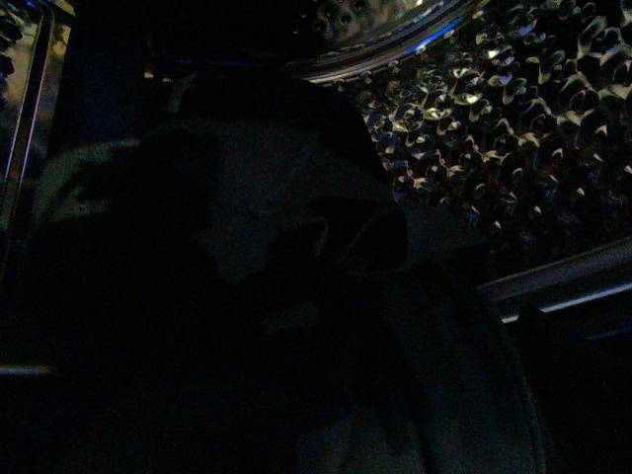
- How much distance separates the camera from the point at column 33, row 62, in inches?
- 12.0 inches
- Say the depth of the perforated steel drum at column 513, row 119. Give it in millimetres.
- 325 millimetres
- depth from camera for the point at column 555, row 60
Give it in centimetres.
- 31.9 centimetres
